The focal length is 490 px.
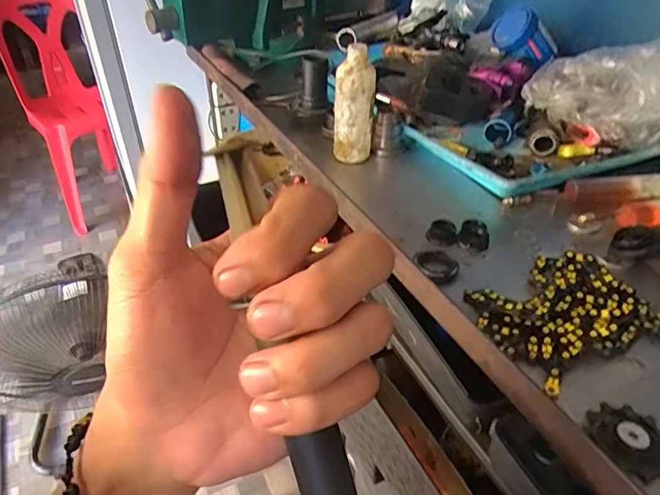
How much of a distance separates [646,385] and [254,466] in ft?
0.791

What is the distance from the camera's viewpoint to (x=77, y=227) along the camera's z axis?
75.82 inches

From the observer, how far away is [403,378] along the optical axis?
59.2cm

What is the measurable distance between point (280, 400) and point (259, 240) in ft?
0.187

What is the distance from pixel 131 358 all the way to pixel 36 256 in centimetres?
187.4

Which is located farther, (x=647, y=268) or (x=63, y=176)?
(x=63, y=176)

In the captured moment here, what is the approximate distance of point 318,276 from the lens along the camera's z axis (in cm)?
15.8

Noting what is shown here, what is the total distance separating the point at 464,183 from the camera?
19.46 inches

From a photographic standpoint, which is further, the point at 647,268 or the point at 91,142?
the point at 91,142

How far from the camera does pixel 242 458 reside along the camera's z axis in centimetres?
19.6

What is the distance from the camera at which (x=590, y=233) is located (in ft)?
1.432

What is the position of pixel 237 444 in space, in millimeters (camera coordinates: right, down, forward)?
(-37, 79, 194)

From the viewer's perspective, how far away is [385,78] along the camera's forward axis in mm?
707

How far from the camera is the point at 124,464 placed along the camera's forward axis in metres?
0.203

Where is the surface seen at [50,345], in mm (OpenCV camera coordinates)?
(-574, 201, 974)

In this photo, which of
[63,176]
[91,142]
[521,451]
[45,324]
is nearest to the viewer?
[521,451]

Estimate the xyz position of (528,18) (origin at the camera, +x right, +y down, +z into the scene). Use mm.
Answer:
(239, -277, 615)

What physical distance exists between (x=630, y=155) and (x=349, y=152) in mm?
268

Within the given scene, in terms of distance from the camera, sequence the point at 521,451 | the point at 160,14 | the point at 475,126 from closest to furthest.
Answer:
the point at 521,451 < the point at 475,126 < the point at 160,14

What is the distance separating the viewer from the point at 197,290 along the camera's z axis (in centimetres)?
18.4

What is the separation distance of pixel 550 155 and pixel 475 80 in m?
0.152

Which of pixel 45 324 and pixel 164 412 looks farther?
pixel 45 324

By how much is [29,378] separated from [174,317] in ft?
3.296
